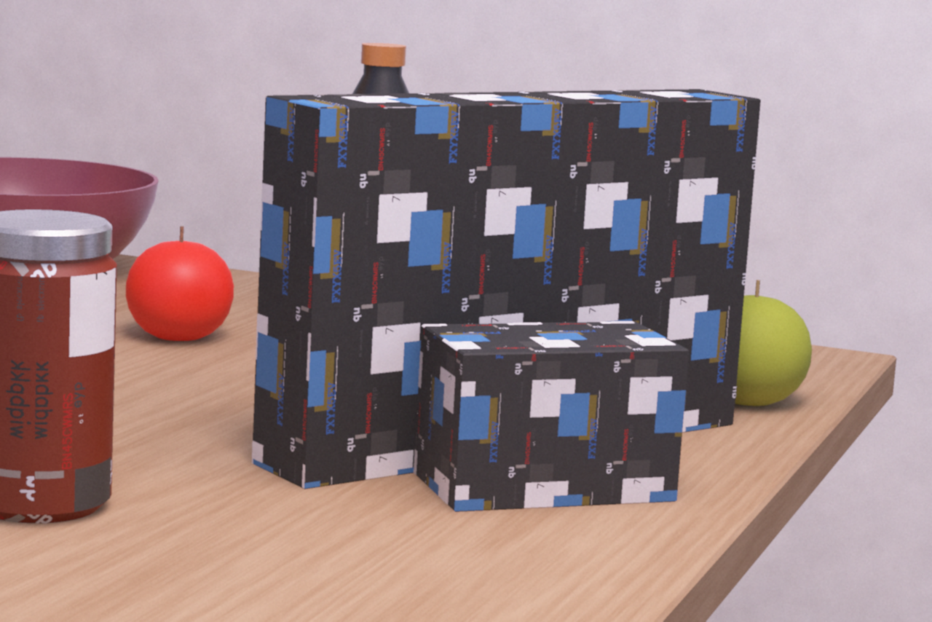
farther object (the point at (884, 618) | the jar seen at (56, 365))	the point at (884, 618)
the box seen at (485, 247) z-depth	1058 mm
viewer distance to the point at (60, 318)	920 mm
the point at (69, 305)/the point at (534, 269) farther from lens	the point at (534, 269)
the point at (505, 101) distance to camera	1057 mm
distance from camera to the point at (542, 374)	996 mm
